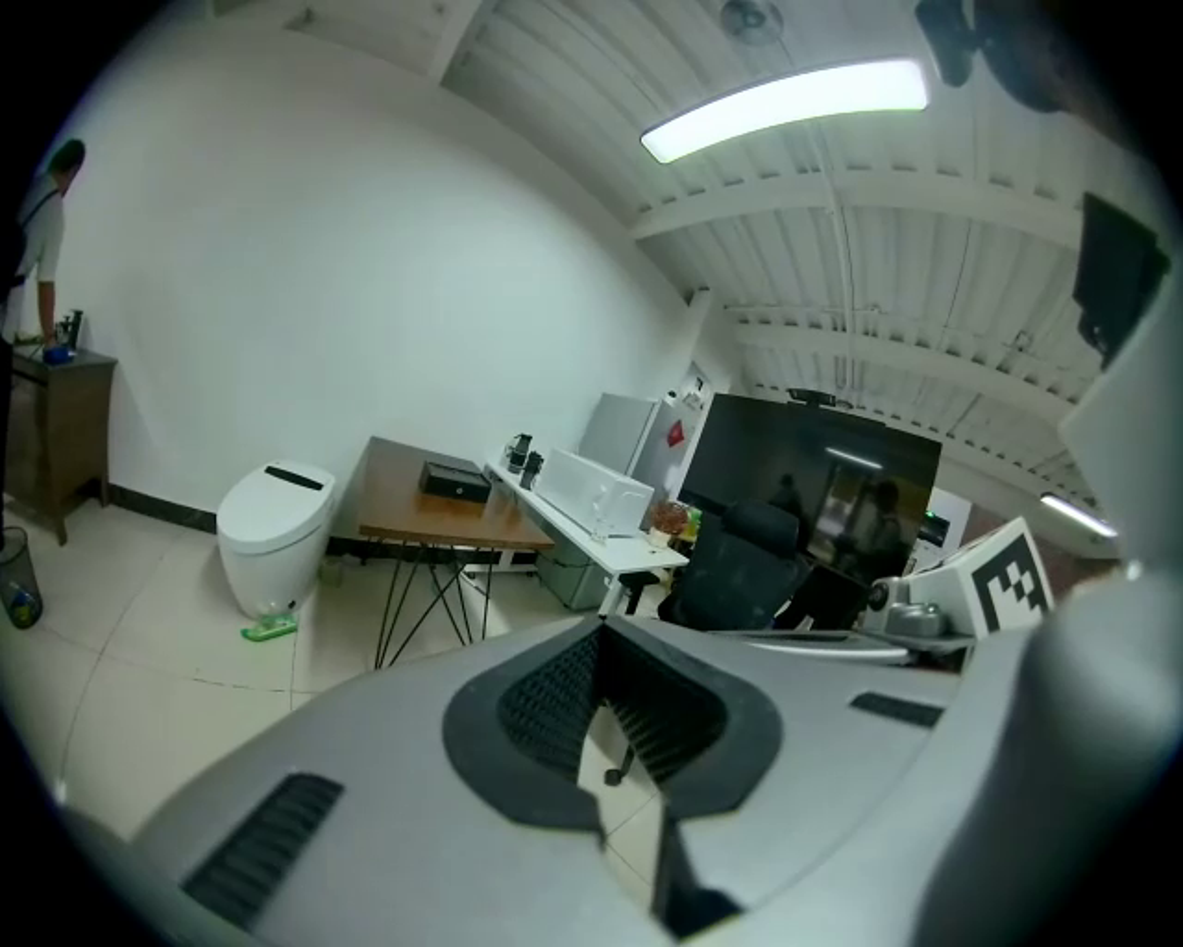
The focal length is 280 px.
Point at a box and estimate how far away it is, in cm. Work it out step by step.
Pixel: (453, 481)
Opposite edges: (420, 476), (489, 490)
Size in the image = √((489 − 420)² + (490 − 476)²) = 70 px
Real size ≈ 24.8 cm
Distance = focal length × real size / size in the image = 280 × 24.8 / 70 = 99.2 cm
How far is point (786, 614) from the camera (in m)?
1.566
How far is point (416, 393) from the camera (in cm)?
128.6
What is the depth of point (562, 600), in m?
1.802
